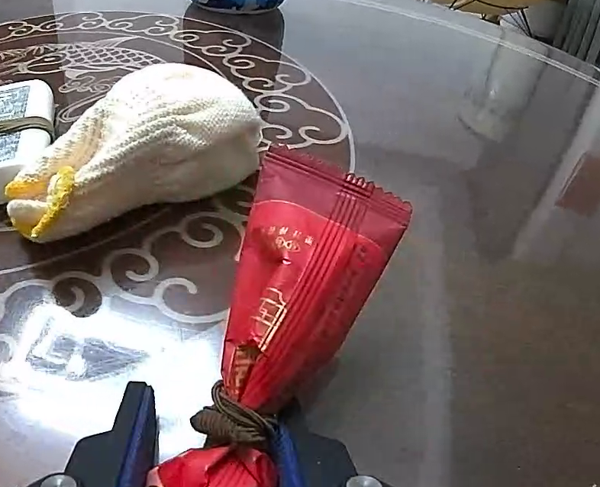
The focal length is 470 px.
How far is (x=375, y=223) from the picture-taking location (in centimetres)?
10.6

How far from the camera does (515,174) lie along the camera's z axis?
0.24 metres

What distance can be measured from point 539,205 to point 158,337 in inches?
7.78

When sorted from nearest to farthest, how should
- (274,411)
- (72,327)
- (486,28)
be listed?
(274,411) < (72,327) < (486,28)

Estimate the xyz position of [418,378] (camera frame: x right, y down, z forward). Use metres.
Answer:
(0.039, 0.042, 0.143)

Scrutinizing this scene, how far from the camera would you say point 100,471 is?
73mm

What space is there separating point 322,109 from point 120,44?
0.490ft

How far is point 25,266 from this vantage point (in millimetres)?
147

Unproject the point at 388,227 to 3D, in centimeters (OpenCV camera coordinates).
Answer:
(2.0, -0.4, 10.7)

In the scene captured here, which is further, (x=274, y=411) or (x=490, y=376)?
(x=490, y=376)

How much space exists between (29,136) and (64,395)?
113mm

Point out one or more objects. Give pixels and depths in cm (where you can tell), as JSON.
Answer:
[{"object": "brown cord", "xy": [244, 427]}, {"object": "red packet", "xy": [307, 282], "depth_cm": 10.1}, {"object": "table", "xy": [543, 364], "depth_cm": 15.5}]

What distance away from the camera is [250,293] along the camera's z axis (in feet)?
0.35

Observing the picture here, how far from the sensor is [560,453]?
0.429 ft

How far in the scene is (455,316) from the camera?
163mm

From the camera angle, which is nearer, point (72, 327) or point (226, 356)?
point (226, 356)

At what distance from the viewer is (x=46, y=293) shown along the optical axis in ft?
0.46

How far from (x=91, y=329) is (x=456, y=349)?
12.1cm
